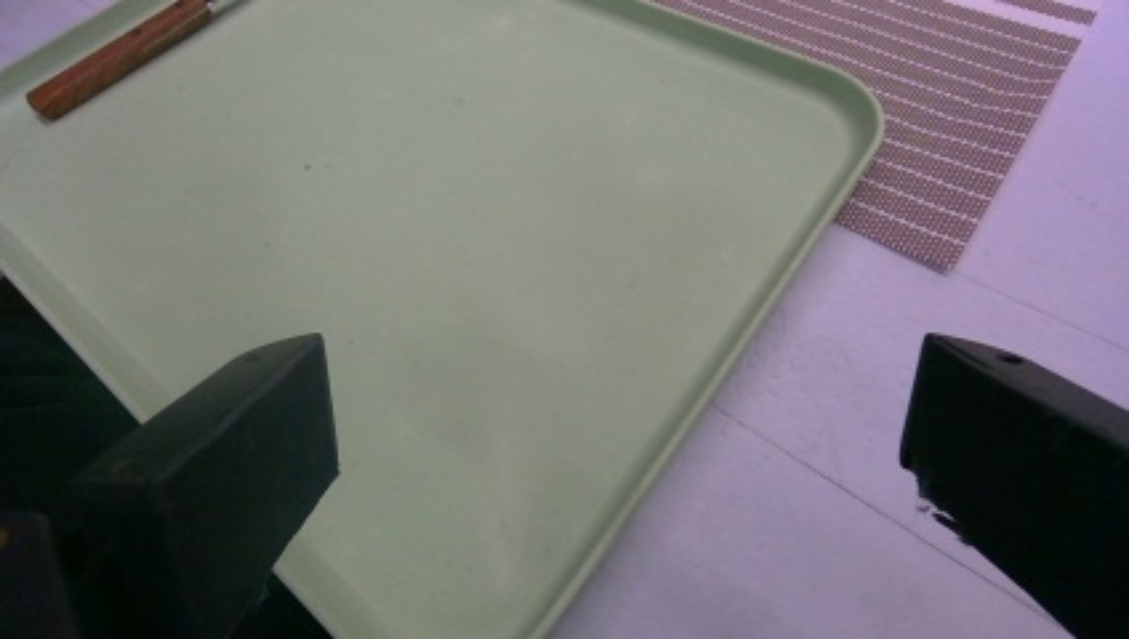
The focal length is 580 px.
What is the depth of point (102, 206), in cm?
25.2
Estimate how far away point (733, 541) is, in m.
0.165
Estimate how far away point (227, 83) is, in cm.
28.7
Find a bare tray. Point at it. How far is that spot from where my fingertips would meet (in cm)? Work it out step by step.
Where the fingertips would meet: pixel (609, 352), depth ≈ 11.2 cm
Bare tray: pixel (533, 267), depth ≈ 21.5 cm
Forward = object depth - fingertip depth = 21.5 - 11.2 = 10.3 cm
Right of the fingertips ≈ -2.0 cm
Down from the fingertips ≈ -2.6 cm
Straight-line distance = √(forward² + right² + down²) = √(10.3² + (-2.0)² + (-2.6)²) = 10.8 cm
